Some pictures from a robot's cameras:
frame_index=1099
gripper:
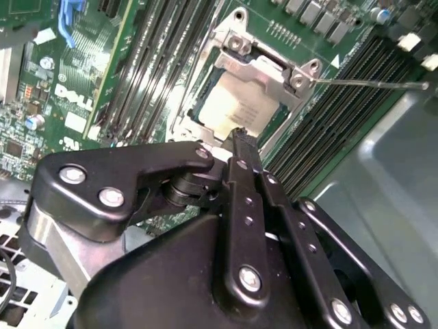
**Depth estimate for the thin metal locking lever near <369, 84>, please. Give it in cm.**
About 13.0cm.

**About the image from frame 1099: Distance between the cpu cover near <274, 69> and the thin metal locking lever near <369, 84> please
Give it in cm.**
About 5.2cm.

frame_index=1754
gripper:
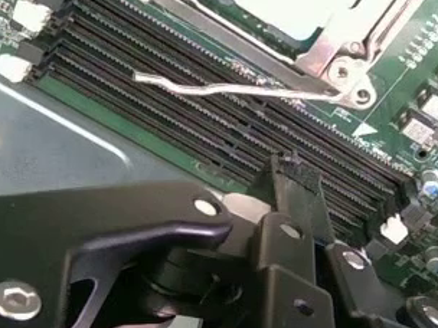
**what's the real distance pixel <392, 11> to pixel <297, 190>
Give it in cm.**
~6.8cm

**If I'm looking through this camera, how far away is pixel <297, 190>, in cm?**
Close to 15.0cm.

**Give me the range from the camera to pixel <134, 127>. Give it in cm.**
21.7cm, roughly.

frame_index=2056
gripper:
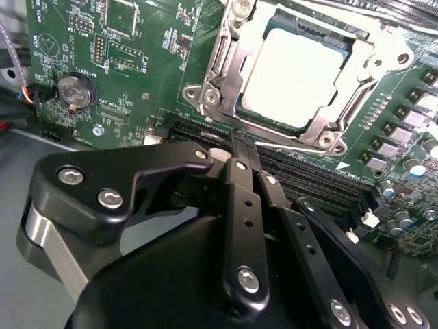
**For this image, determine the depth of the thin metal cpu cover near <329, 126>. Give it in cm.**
15.3cm from the camera.

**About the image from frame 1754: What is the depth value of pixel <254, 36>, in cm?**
19.1cm from the camera.

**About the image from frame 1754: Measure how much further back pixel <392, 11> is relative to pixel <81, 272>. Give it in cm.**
Pixel <392, 11> is farther by 8.6cm.

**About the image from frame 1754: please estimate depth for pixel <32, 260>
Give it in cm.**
Somewhere near 8.1cm.

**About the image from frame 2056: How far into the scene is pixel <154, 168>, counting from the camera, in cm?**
Maybe 9.4cm.

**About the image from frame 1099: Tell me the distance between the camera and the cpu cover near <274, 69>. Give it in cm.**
About 15.7cm.

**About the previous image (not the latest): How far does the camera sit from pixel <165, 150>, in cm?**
Maybe 22.1cm.

